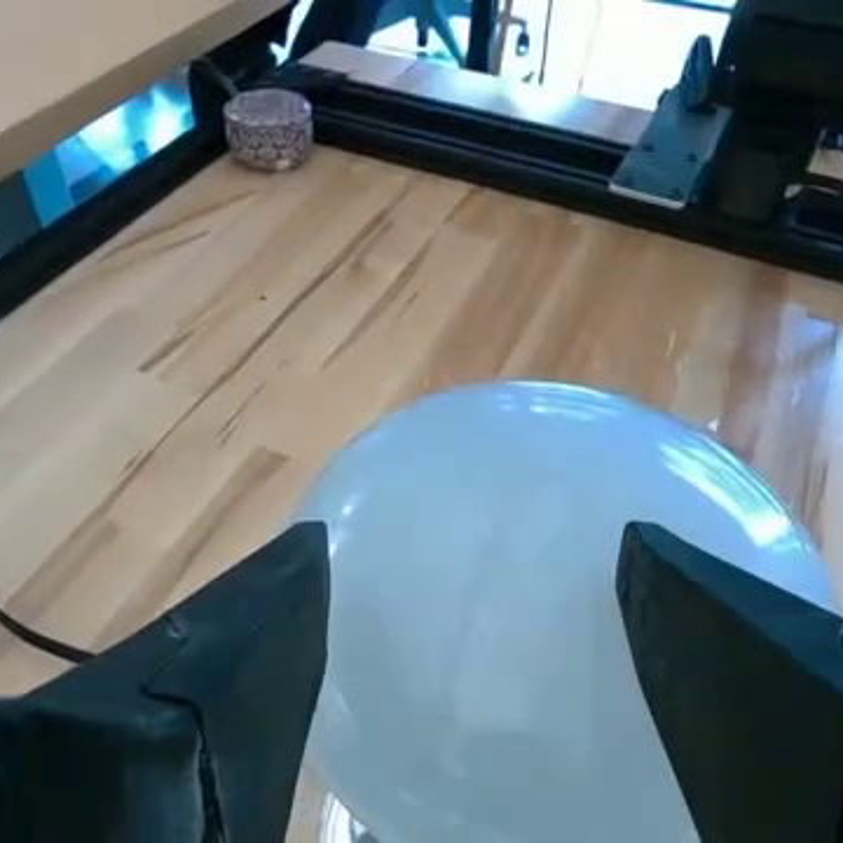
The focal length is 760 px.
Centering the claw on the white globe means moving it 0.2 cm to the right and 3.2 cm down.
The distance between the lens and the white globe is 11.8 cm.
